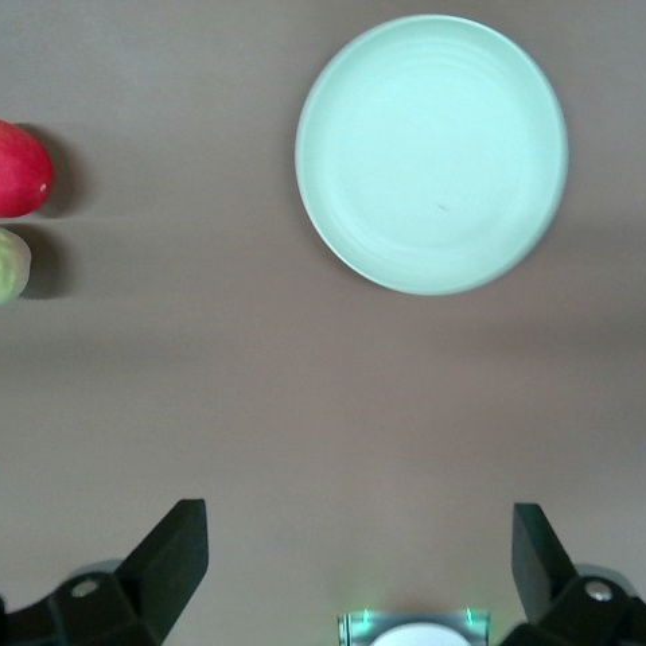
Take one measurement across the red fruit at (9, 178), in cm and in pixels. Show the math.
True size ~ 7.2 cm
Opposite edges: (9, 124), (9, 217)
Size in pixels = 217 - 124 = 93 px
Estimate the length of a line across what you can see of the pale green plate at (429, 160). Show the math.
True size ~ 22.9 cm
Opposite edges: (296, 154), (565, 154)
Size in pixels = 565 - 296 = 269 px
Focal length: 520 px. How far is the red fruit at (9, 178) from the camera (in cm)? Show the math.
Depth = focal length * true size / size in pixels = 520 * 7.2 / 93 = 40.3 cm
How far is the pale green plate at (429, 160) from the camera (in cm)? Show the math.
Depth = focal length * true size / size in pixels = 520 * 22.9 / 269 = 44.3 cm
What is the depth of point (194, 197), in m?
0.467
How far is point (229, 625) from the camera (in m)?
0.647
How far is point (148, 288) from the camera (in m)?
0.495
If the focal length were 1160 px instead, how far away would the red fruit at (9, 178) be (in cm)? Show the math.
Depth = focal length * true size / size in pixels = 1160 * 7.2 / 93 = 89.8 cm
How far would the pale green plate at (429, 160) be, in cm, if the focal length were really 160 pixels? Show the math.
Depth = focal length * true size / size in pixels = 160 * 22.9 / 269 = 13.6 cm
